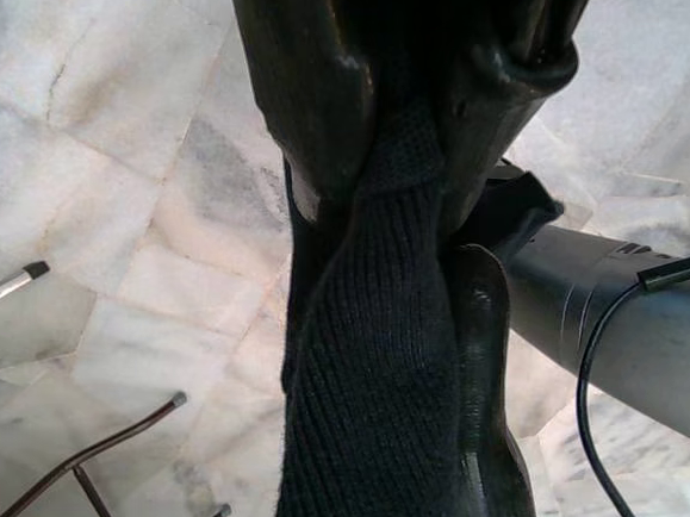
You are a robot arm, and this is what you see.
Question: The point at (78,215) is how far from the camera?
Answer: 83.4 centimetres

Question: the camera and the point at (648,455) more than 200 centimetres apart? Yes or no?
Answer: no

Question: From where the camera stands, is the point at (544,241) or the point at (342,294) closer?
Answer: the point at (342,294)

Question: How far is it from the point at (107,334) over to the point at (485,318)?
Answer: 101.6 centimetres

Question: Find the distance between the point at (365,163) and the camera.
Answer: 6.4 centimetres

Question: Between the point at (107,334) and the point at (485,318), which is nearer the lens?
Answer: the point at (485,318)

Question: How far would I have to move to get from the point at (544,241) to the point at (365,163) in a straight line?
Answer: 27.9 centimetres

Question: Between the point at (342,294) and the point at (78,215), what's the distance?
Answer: 90.4 centimetres

